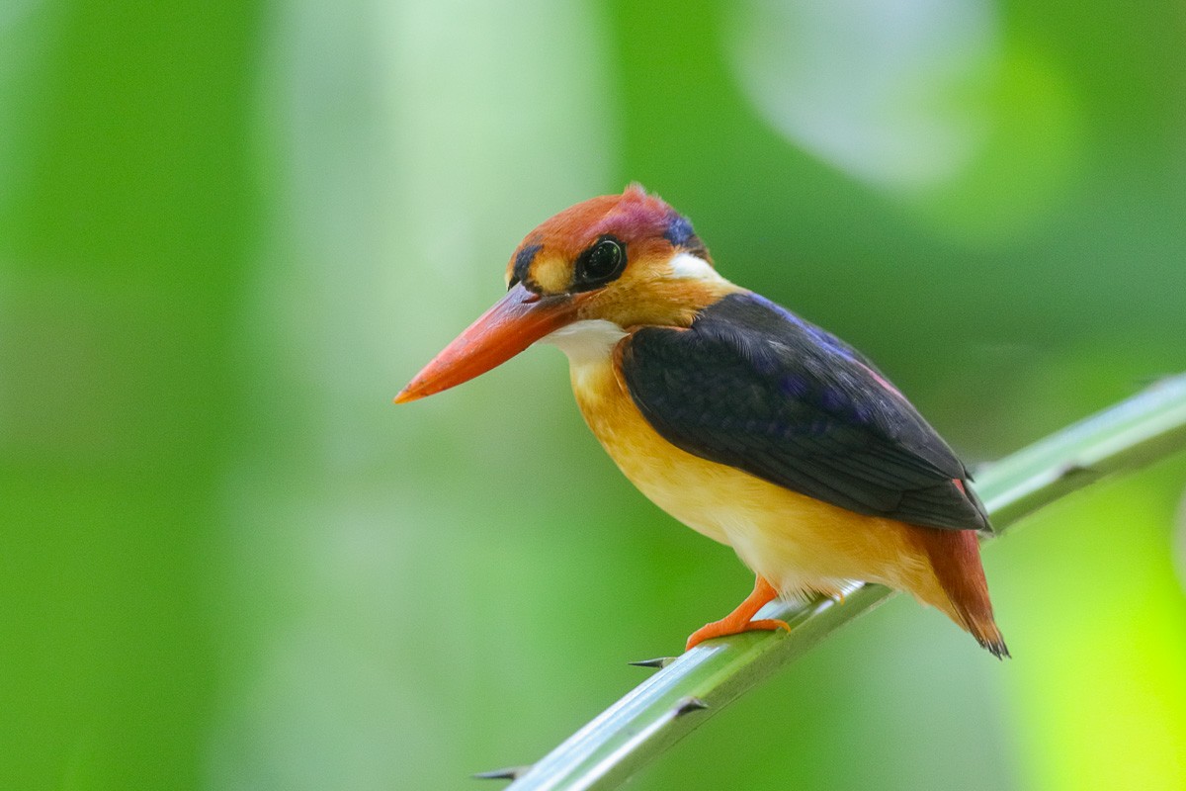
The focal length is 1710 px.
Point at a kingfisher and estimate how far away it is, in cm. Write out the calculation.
Position in the image: (736, 416)
Edges: (514, 255), (1007, 649)
Span in pixels = sqrt((1007 - 514)^2 + (649 - 255)^2) = 631 px
Actual span: about 9.7 cm
Distance = focal length * actual span / span in pixels = 1710 * 9.7 / 631 = 26.3 cm
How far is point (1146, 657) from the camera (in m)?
0.329
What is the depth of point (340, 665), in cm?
34.8
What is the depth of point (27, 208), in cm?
30.3
